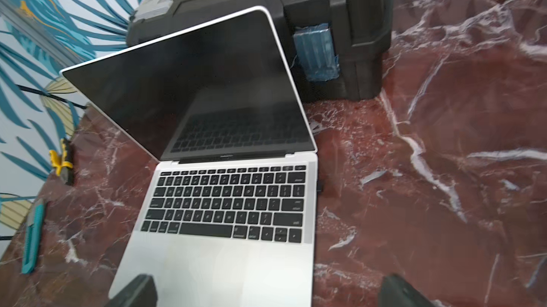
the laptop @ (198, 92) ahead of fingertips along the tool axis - 24.4 centimeters
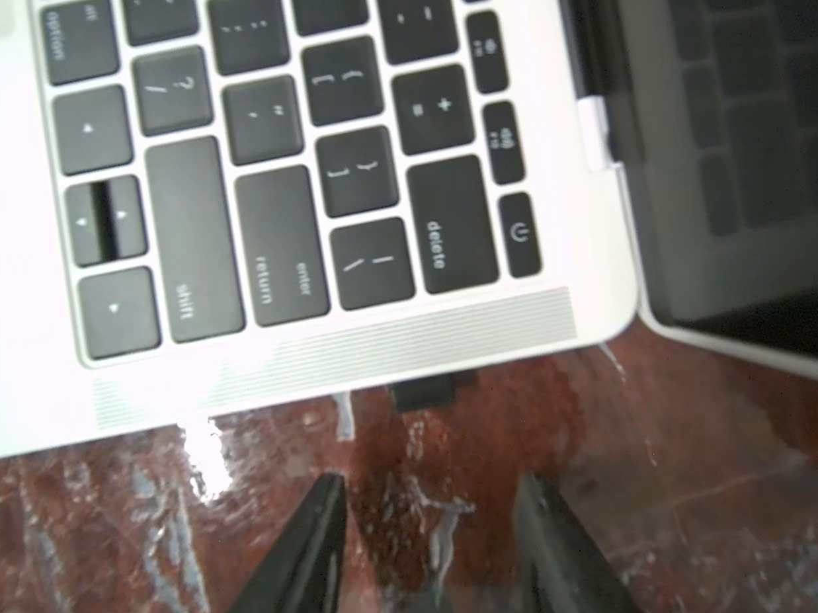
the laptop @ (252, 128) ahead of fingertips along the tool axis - 3.5 centimeters
